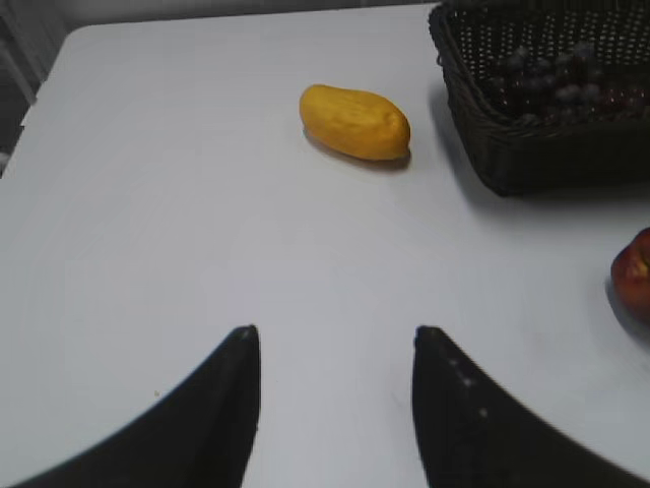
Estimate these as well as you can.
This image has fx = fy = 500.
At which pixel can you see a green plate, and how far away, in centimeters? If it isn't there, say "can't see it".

can't see it

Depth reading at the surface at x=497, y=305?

approx. 38.8 cm

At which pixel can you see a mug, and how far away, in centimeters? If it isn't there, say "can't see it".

can't see it

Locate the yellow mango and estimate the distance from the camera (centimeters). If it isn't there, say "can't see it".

x=353, y=123, 46.1 cm

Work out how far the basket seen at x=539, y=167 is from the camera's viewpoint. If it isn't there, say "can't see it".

approx. 41.3 cm

